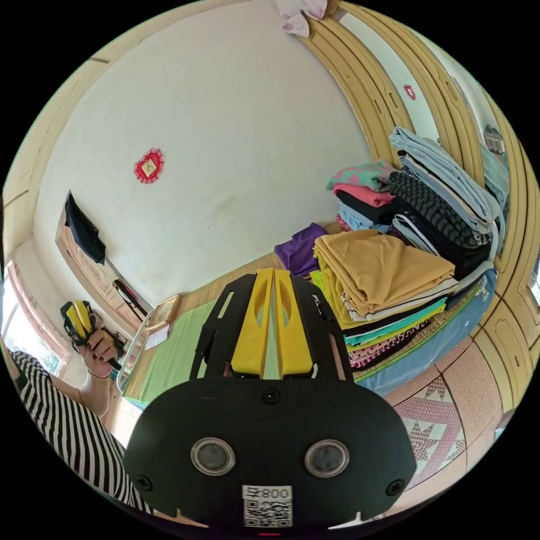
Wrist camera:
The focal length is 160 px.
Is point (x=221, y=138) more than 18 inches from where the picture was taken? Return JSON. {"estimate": true}
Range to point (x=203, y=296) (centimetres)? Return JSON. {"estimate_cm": 135.5}
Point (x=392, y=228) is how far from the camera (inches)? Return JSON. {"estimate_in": 24.5}
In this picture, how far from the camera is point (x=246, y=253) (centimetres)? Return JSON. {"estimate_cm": 137.5}
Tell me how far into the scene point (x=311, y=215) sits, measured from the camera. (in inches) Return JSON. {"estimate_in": 48.1}
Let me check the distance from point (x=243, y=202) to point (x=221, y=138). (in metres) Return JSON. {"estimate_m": 0.533}
